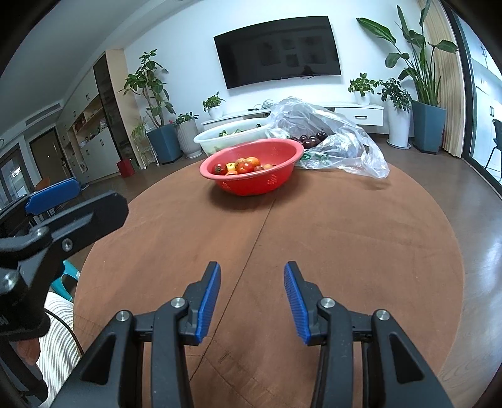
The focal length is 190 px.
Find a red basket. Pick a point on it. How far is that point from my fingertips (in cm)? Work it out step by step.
Where the fingertips would meet: at (253, 270), depth ≈ 12.9 cm
Red basket: at (283, 153), depth ≈ 38.2 cm
Ahead = object depth - fingertip depth = 38.2 - 12.9 = 25.3 cm
Right of the fingertips ≈ 6.4 cm
Down from the fingertips ≈ -17.0 cm
Straight-line distance = sqrt(ahead^2 + right^2 + down^2) = sqrt(25.3^2 + 6.4^2 + (-17.0)^2) = 31.1 cm
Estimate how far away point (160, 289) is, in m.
0.204
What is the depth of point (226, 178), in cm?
27.3
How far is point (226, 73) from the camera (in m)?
1.810
